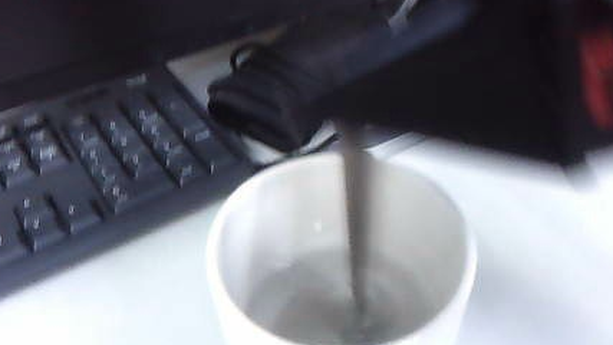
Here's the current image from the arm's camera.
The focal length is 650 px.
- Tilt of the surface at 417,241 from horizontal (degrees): 85°
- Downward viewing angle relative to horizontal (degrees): 43°
